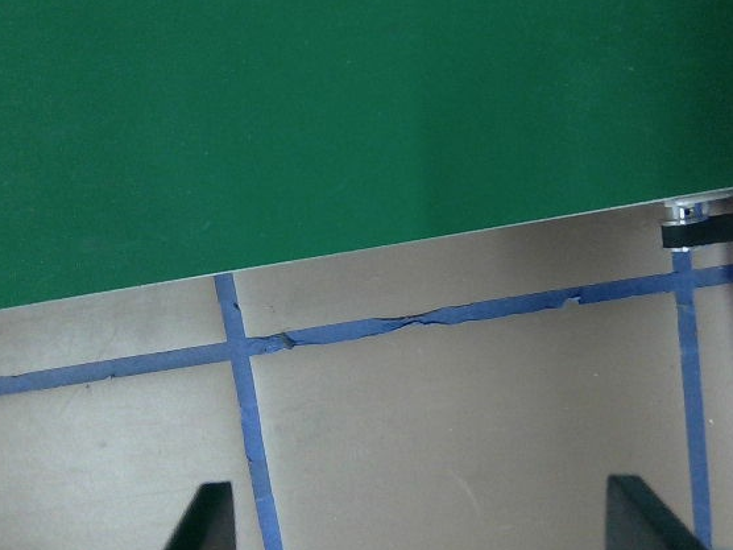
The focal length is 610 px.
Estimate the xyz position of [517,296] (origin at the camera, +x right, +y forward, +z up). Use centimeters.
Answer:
(7.9, 32.2, -1.1)

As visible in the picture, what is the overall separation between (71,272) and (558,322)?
23.5 centimetres

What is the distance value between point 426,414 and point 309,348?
0.072m

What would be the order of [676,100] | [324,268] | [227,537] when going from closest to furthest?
[227,537]
[676,100]
[324,268]

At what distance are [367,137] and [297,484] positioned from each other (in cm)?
19.6

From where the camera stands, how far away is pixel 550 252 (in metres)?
0.319

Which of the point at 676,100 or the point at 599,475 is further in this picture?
the point at 599,475

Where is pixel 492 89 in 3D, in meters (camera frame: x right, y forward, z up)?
(0.050, 0.242, 0.074)

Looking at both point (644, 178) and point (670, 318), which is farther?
point (670, 318)

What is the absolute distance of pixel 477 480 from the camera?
33.5 centimetres

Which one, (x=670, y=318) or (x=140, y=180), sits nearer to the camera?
(x=140, y=180)

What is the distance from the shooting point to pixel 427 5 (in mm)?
239

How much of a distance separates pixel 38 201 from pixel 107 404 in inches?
5.07

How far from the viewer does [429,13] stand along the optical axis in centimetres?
23.9

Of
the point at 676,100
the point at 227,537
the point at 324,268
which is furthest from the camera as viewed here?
the point at 324,268

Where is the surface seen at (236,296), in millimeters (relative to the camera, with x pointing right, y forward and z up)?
(-68, 322, -11)

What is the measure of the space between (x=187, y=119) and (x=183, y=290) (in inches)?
4.24

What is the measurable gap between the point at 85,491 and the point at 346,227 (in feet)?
0.718

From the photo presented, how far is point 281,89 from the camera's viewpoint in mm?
243

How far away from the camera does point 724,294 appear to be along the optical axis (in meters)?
0.322

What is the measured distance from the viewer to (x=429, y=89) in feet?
0.796

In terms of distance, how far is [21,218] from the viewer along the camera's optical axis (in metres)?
0.249

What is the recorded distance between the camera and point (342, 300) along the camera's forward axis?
12.70 inches
